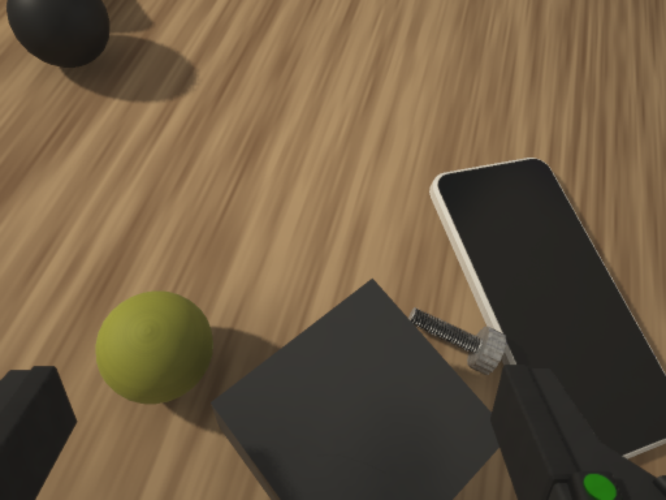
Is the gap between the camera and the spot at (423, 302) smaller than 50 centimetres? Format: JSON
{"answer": true}
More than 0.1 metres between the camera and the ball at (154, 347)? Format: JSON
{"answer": true}
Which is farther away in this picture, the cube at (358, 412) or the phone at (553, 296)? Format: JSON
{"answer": "phone"}
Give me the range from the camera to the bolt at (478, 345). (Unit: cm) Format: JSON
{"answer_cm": 20.7}
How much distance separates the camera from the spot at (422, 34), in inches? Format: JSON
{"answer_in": 11.9}
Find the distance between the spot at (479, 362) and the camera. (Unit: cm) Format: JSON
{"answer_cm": 20.3}
